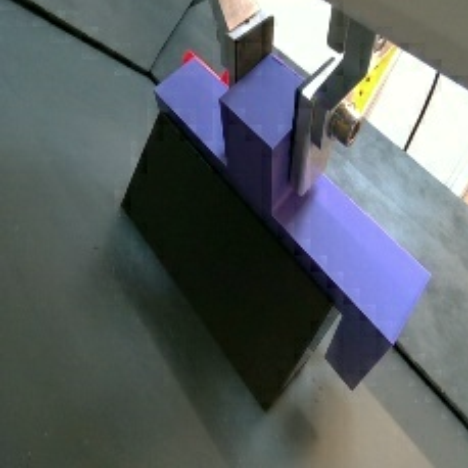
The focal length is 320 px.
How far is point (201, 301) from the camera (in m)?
0.161
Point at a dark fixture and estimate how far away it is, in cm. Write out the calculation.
Position in the image: (205, 293)
Edge pixels: (182, 288), (260, 223)
Size in pixels = √((260 − 182)² + (288 − 223)²) = 102 px
Actual size ≈ 5.0 cm
Distance = focal length × actual size / size in pixels = 320 × 5.0 / 102 = 15.7 cm
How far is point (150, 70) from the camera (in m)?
0.503
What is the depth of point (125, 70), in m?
0.441
